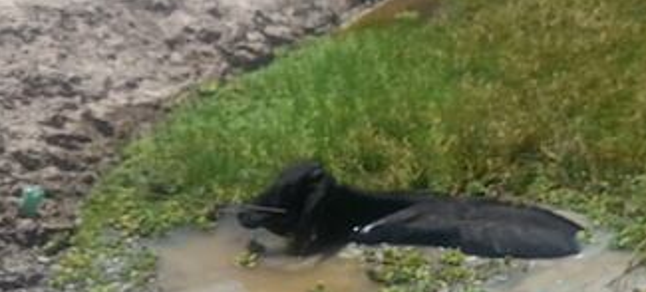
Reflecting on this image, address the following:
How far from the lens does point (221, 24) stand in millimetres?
11745

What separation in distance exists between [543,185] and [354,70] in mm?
2921

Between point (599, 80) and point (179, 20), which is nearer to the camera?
point (599, 80)

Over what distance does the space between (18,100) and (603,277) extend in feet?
15.8

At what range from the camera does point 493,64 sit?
408 inches

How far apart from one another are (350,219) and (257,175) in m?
1.04

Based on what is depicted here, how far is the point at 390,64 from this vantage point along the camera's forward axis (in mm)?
10557

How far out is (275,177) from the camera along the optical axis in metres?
7.87

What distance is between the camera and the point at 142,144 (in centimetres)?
911

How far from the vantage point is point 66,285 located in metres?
7.11

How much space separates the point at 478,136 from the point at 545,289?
6.50 ft

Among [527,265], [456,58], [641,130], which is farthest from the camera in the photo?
[456,58]

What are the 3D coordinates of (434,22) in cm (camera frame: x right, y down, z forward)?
(115, -127, 1219)

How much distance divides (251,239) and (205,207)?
0.52 metres

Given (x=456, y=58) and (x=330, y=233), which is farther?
(x=456, y=58)

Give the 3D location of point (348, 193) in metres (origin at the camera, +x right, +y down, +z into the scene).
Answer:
(0.16, 0.30, 7.36)

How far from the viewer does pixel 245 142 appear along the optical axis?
883 cm

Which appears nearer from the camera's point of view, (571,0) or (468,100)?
(468,100)

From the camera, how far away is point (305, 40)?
1239 cm

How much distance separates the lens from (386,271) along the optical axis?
6968mm

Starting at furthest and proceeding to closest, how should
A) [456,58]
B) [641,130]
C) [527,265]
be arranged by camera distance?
[456,58] → [641,130] → [527,265]

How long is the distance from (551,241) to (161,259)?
2392 millimetres

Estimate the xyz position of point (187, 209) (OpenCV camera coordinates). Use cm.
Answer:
(-89, 42, 797)
